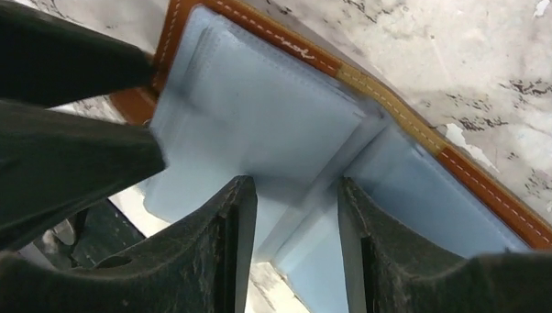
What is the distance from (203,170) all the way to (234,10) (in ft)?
0.192

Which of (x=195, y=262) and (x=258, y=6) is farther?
(x=258, y=6)

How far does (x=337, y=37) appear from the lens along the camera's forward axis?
0.132 metres

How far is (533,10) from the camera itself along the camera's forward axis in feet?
0.321

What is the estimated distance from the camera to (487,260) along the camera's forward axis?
0.106 feet

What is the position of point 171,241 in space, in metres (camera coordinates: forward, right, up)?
(0.089, -0.022, -0.018)

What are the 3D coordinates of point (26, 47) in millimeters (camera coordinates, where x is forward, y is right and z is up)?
(124, -75, 33)

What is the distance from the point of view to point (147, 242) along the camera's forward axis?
90 mm

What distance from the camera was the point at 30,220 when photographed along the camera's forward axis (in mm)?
116

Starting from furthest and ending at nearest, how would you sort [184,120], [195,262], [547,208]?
[184,120]
[547,208]
[195,262]

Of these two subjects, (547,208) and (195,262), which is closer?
(195,262)

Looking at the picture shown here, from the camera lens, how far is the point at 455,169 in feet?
0.406

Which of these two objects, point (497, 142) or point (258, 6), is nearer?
point (497, 142)

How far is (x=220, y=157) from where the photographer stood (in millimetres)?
146

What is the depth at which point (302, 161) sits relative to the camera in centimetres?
13.8

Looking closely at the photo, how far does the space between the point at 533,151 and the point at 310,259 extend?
0.310 ft

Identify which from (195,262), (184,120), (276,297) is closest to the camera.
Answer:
(195,262)

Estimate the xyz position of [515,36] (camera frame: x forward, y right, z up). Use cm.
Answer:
(10.2, 6.6, 3.3)

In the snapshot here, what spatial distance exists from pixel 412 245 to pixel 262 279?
0.139 meters

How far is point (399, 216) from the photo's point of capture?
13.6 cm

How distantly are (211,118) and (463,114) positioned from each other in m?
0.083

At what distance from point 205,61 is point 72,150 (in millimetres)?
47
